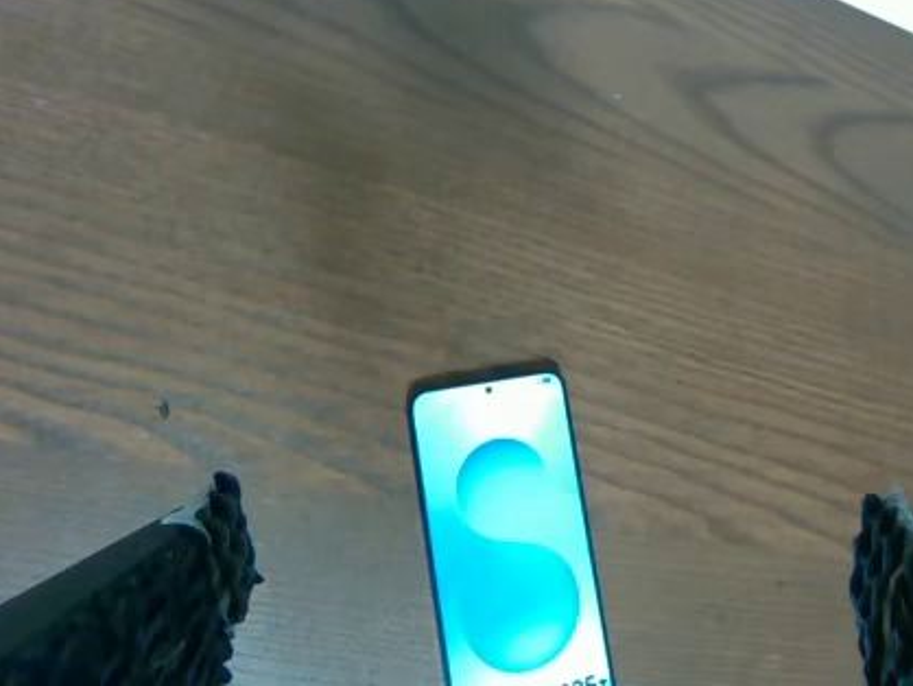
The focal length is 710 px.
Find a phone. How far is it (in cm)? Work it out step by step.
Position in the image: (523, 634)
Edge pixels: (426, 545), (586, 520)
Apparent span = √((586 - 426)² + (545 - 520)²) = 162 px
Real span ≈ 7.3 cm
Depth = focal length · real span / apparent span = 710 · 7.3 / 162 = 32.0 cm
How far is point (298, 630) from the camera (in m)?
0.289
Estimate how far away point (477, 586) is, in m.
0.309
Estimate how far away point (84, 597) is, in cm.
6.6
